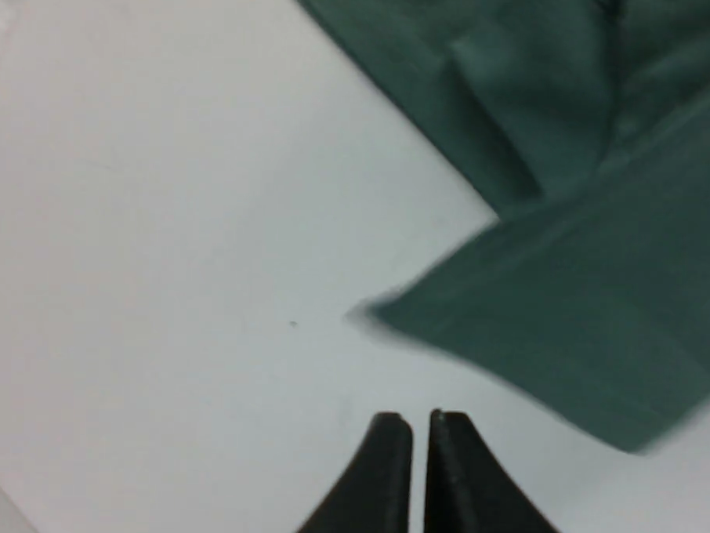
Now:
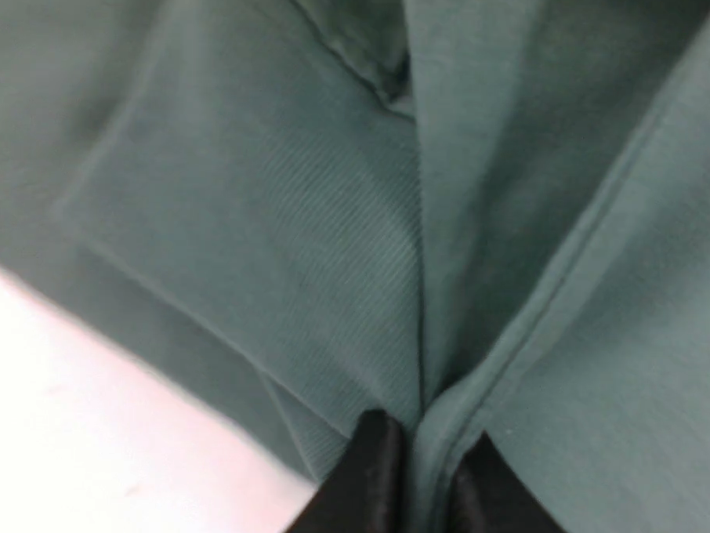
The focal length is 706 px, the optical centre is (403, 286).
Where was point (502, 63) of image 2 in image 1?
out of view
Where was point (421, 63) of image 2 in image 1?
out of view
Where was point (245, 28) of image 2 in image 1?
out of view
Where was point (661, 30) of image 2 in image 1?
out of view
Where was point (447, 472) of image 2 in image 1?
on the gripper
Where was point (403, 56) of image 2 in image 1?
out of view
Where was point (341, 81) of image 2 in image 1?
out of view
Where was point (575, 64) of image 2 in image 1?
out of view
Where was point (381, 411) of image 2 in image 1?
on the gripper
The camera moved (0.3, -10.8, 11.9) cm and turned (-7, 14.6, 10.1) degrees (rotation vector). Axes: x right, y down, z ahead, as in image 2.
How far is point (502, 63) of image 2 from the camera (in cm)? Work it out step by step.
Same point in image 1: out of view, so can't triangulate
Estimated depth ≈ 12.4 cm
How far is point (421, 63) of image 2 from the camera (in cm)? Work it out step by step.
Same point in image 1: out of view, so can't triangulate
Estimated depth ≈ 12.3 cm
